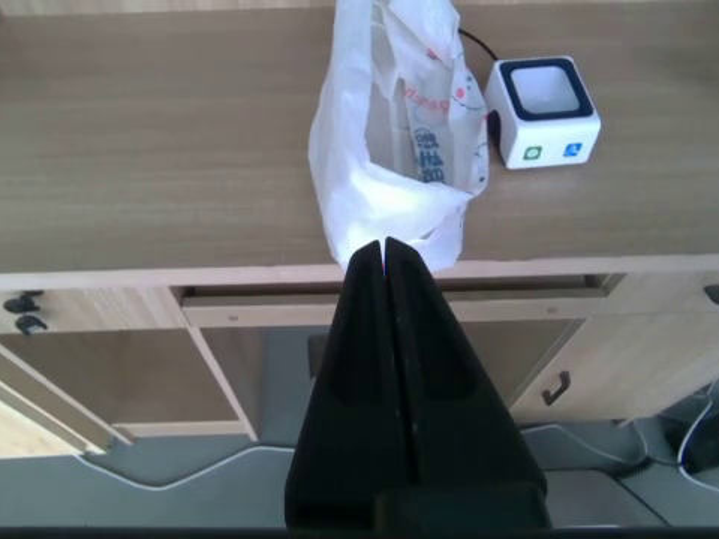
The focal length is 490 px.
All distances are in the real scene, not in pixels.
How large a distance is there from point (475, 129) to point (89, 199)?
432 mm

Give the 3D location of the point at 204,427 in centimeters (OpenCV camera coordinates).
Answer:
(-34.7, 35.2, 107.7)

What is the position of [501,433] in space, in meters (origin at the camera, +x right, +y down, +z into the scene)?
(0.019, 0.023, 0.070)

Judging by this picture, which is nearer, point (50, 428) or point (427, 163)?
point (427, 163)

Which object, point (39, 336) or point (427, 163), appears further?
point (39, 336)

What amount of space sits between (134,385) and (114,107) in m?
0.660

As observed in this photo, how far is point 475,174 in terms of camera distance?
50.4 centimetres

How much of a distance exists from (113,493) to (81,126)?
82.1cm

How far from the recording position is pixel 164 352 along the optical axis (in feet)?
3.634

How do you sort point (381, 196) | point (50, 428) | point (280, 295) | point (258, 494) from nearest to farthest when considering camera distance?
1. point (381, 196)
2. point (280, 295)
3. point (50, 428)
4. point (258, 494)

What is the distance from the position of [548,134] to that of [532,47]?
0.846ft

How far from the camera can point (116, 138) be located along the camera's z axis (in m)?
0.590

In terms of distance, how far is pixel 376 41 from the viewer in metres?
0.643

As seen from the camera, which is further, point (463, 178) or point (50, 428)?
point (50, 428)

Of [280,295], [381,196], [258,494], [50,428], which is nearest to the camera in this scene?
[381,196]

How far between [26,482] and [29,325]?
29.29 inches

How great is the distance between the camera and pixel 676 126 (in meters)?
0.649

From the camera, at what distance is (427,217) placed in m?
0.438

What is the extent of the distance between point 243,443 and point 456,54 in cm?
92.0

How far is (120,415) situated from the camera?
40.24 inches

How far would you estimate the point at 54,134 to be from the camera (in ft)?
1.941

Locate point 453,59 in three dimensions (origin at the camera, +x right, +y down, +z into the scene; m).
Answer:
(0.110, -0.251, 0.605)

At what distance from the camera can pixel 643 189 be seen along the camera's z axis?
581mm
